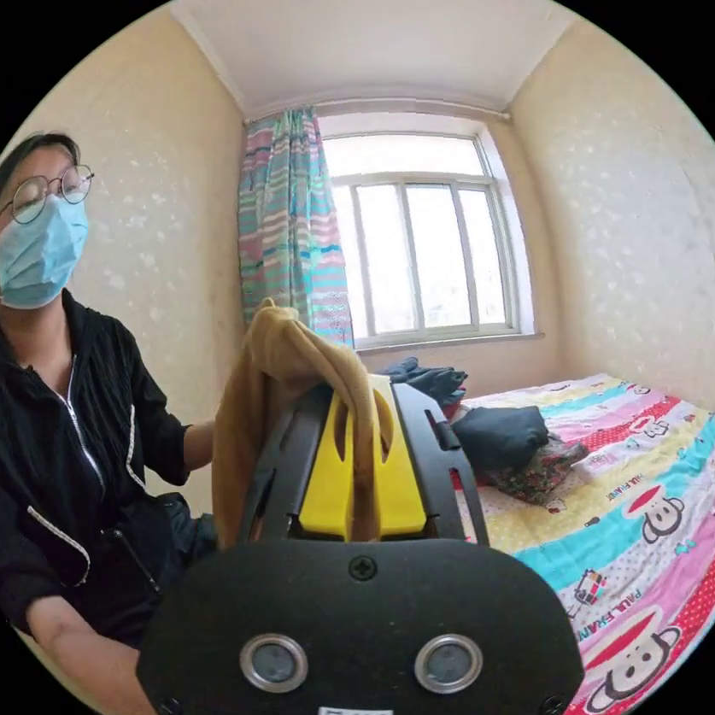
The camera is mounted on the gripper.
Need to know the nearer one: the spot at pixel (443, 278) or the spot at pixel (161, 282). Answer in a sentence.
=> Of the spot at pixel (443, 278) and the spot at pixel (161, 282), the one in front from the camera's view is the spot at pixel (161, 282).
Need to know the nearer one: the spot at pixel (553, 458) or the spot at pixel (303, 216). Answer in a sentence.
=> Of the spot at pixel (553, 458) and the spot at pixel (303, 216), the one in front from the camera's view is the spot at pixel (553, 458).
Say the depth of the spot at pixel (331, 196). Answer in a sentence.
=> In camera coordinates, the spot at pixel (331, 196) has a depth of 1.64m.
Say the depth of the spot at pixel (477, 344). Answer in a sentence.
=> In camera coordinates, the spot at pixel (477, 344) has a depth of 1.80m.
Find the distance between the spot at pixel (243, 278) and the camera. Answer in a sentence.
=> The distance from the camera to the spot at pixel (243, 278) is 1.73m.
